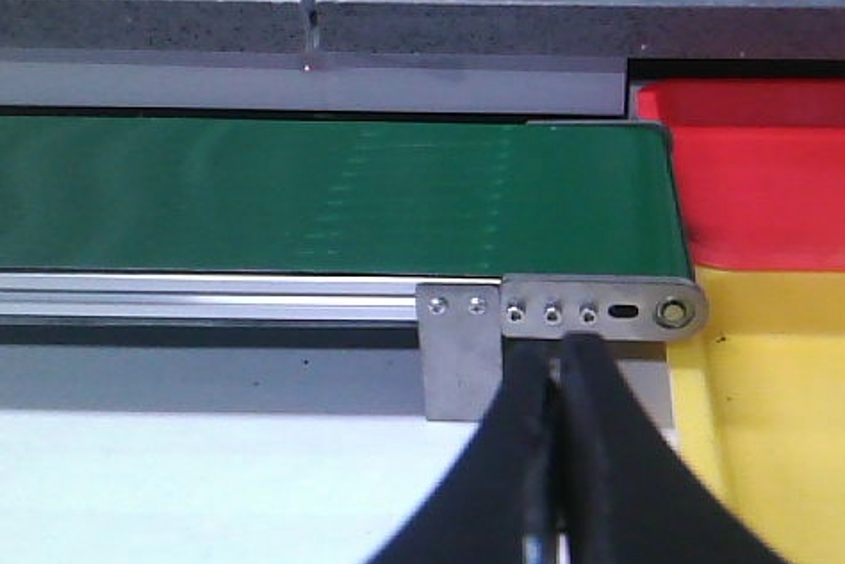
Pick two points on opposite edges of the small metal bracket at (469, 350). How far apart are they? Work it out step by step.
True size ~ 3.2 cm
Endpoints: (421, 352), (499, 350)
Size in pixels = sqrt((499 - 421)**2 + (352 - 350)**2) = 78 px
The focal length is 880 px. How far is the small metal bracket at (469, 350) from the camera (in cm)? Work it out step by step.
Distance from the camera = focal length * true size / size in pixels = 880 * 3.2 / 78 = 36.1 cm
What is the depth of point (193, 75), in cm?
65.0
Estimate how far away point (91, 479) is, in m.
0.346
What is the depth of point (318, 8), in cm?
61.0
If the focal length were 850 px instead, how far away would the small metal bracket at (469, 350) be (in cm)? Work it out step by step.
Distance from the camera = focal length * true size / size in pixels = 850 * 3.2 / 78 = 34.9 cm
